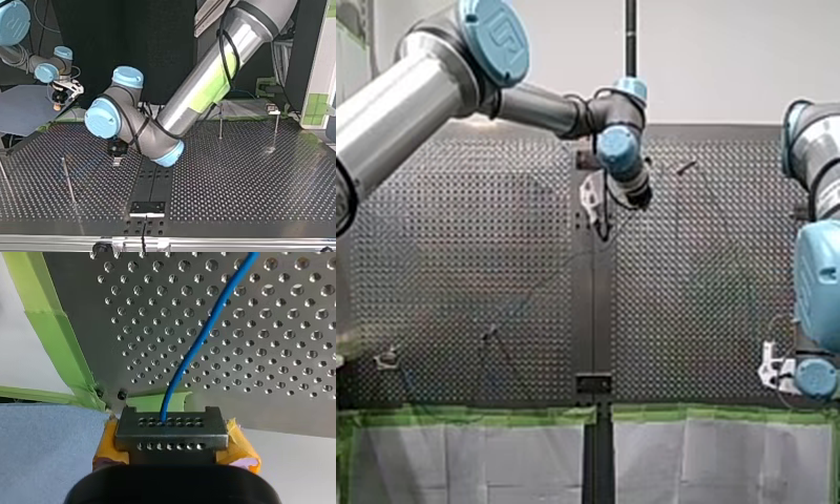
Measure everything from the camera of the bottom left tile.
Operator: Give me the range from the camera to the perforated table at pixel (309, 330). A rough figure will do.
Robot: about 25 centimetres
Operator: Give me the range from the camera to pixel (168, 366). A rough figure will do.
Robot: about 32 centimetres
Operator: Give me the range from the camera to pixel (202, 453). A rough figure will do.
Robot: about 12 centimetres
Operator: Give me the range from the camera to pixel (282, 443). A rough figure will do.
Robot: about 38 centimetres
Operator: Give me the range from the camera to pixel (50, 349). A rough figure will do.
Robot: about 34 centimetres
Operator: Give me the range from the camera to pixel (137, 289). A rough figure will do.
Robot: about 26 centimetres
